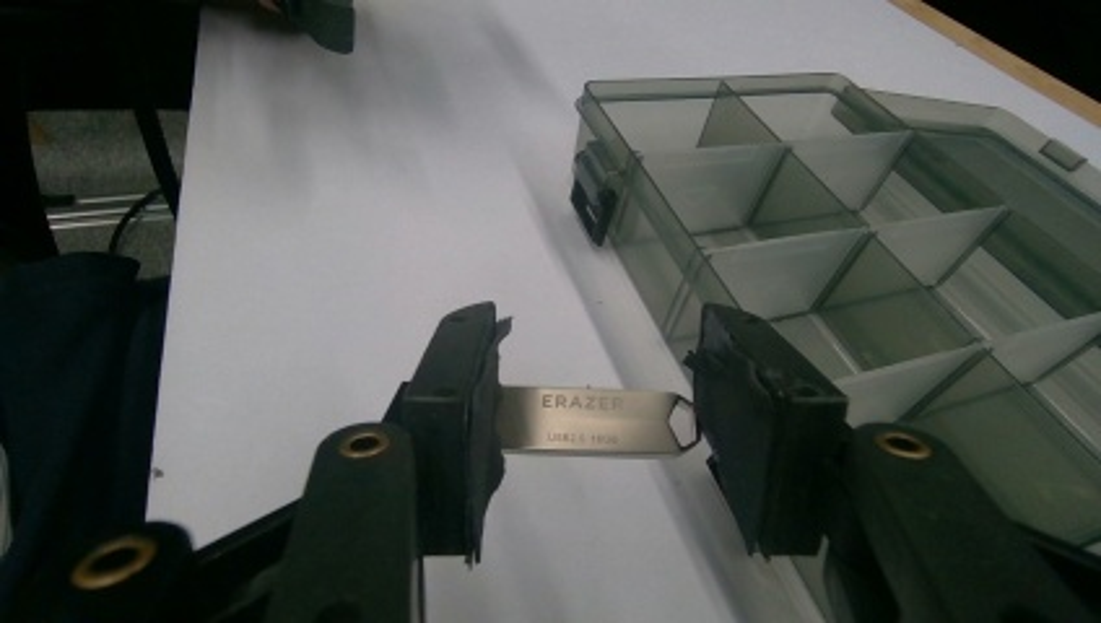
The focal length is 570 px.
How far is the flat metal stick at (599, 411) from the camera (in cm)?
9.0
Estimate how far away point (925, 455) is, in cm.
6.2
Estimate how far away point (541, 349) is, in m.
0.187
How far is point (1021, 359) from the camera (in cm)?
17.2
